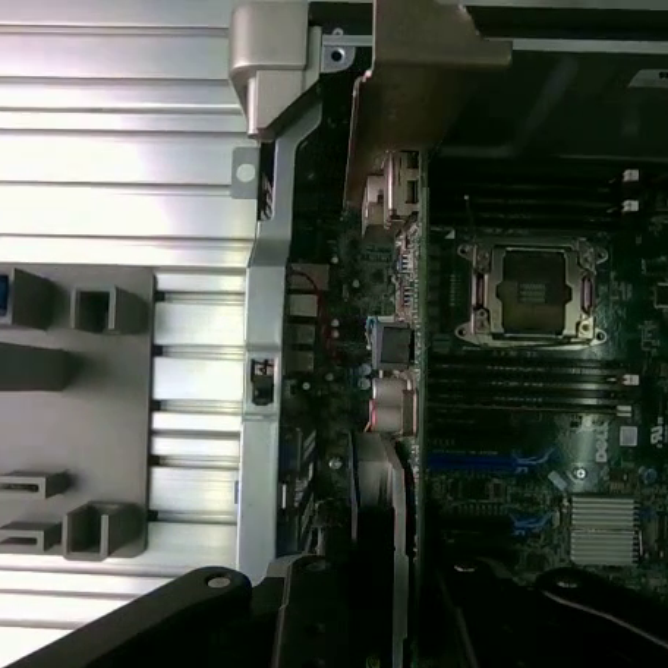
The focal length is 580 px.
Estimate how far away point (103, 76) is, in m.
0.43
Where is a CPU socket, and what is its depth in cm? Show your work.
Location: (532, 281)
Opposite edges: (473, 290), (594, 292)
Span in the image = sqrt((594 - 473)^2 + (292 - 290)^2) = 121 px
True span ≈ 8.2 cm
Distance = focal length * true span / span in the image = 580 * 8.2 / 121 = 39.3 cm
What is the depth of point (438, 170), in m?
0.39
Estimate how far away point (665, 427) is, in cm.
38.6
